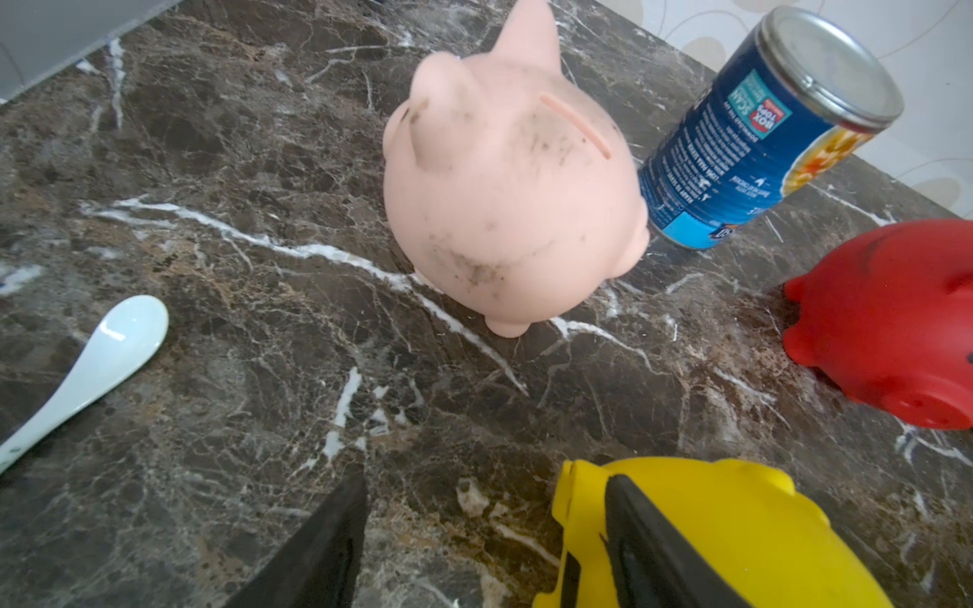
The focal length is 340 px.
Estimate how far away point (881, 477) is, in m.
0.225
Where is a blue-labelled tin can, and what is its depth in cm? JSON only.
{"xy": [763, 132], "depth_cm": 18.5}
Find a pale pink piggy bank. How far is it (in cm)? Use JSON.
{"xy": [505, 184], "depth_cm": 11.6}
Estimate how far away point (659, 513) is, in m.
0.079
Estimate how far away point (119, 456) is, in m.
0.135
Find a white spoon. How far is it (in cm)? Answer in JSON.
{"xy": [94, 363], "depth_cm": 13.8}
